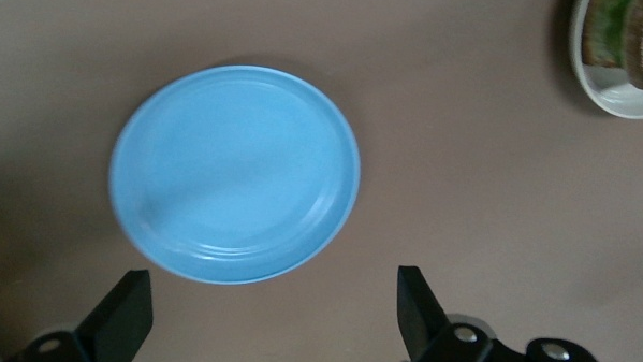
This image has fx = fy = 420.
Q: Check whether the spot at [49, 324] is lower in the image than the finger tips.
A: Yes.
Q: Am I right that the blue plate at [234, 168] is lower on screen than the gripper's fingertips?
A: No.
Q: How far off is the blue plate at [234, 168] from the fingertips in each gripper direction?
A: I can touch the blue plate with my fingertips by moving 49mm left, 4mm up and 192mm forward.
